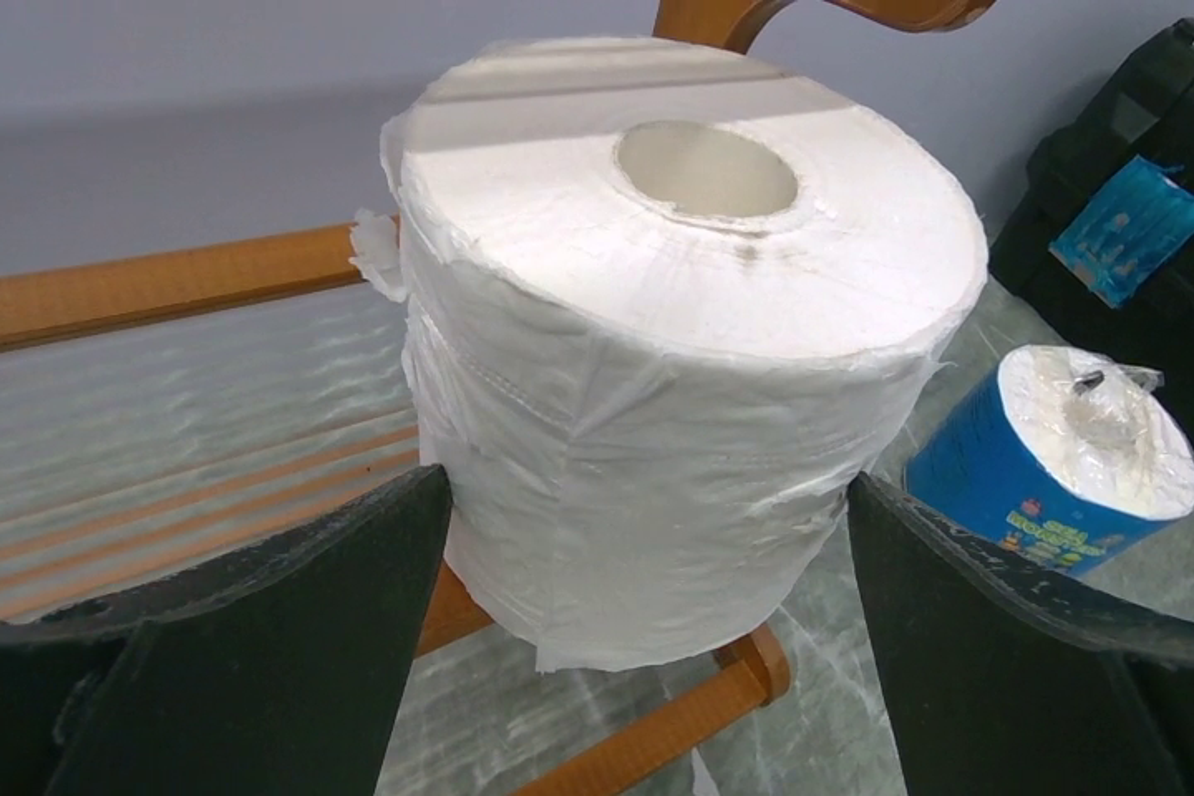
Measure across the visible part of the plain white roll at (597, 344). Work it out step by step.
Actual size: about 13.6 cm
Edges: (451, 566), (779, 71)
Size in the image = sqrt((779 - 451)^2 + (566 - 71)^2) = 594 px
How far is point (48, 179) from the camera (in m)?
0.27
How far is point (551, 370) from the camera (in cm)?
10.5
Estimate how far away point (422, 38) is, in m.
0.30
